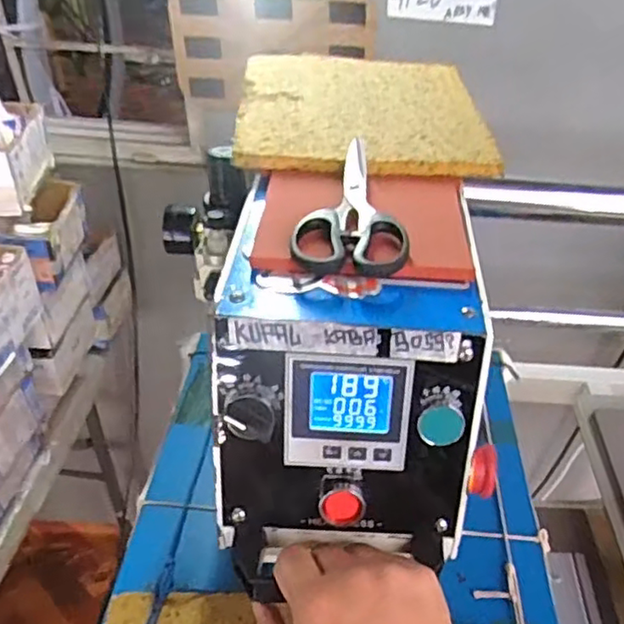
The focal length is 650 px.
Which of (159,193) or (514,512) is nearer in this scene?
(514,512)

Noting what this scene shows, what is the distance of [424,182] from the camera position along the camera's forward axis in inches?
19.60

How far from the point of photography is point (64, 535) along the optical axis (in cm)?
165.9

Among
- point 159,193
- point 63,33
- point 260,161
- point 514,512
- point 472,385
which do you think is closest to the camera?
point 472,385

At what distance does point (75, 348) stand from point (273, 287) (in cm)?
70.3

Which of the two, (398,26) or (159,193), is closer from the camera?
(398,26)

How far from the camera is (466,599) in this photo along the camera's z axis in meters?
0.55

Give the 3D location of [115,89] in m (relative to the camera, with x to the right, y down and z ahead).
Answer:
(-0.451, -0.508, 1.711)

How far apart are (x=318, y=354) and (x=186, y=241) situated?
0.26 m

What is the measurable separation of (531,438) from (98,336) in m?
0.95

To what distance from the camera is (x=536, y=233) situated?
4.371ft

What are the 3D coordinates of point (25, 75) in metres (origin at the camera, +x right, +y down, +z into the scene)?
(-0.491, -0.398, 1.292)

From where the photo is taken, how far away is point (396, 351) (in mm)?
358

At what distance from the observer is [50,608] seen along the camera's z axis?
5.234 ft

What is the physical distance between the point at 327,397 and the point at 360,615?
0.398ft

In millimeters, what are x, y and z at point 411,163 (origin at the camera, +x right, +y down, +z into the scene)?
(77, -109, 505)

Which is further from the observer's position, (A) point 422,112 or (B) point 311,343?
(A) point 422,112

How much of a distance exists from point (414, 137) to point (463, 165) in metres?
0.06

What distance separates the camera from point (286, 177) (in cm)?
49.6

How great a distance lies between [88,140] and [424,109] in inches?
30.60

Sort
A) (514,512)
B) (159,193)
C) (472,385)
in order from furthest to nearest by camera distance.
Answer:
(159,193) > (514,512) > (472,385)

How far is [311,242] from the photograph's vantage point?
401 mm

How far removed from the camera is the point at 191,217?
23.39 inches
